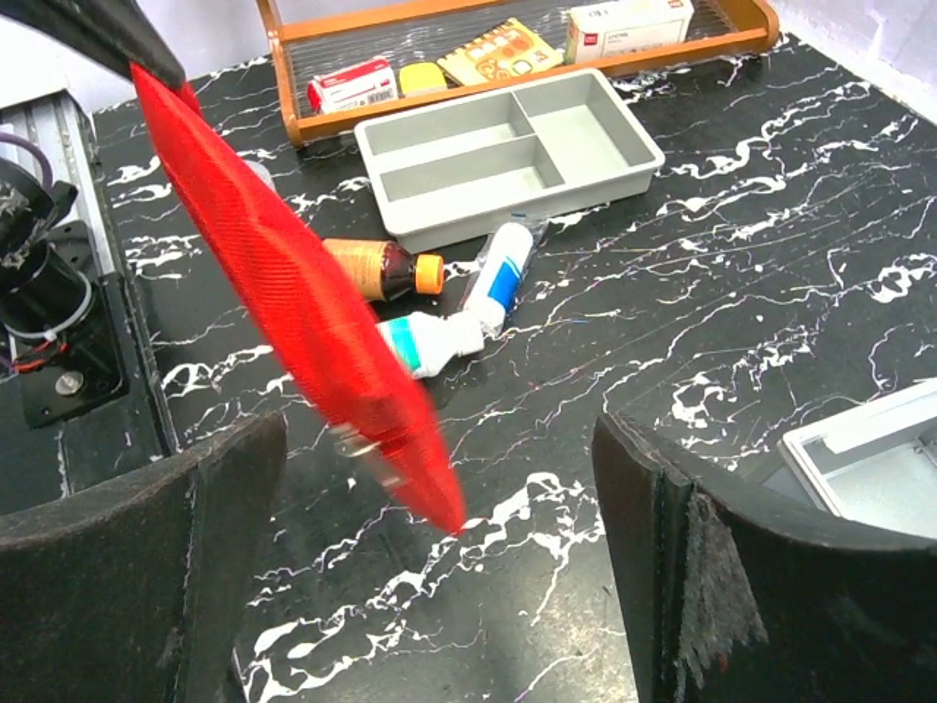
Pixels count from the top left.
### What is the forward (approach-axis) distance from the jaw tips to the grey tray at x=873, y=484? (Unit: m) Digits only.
0.077

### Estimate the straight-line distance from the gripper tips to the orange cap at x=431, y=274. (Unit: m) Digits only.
0.281

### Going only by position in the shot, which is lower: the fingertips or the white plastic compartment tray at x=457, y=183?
the fingertips

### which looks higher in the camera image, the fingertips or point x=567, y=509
the fingertips

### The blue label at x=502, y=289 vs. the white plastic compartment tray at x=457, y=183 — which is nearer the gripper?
blue label

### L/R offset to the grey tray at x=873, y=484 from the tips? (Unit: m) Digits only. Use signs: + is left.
-0.259

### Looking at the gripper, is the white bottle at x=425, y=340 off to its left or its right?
left

